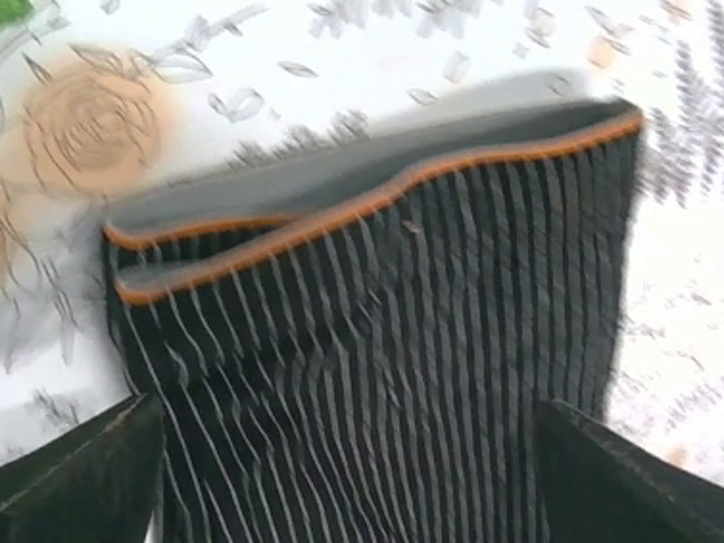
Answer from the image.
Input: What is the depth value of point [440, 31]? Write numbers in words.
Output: nineteen centimetres
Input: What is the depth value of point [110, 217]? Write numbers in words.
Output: sixteen centimetres
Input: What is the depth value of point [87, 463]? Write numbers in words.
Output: eleven centimetres
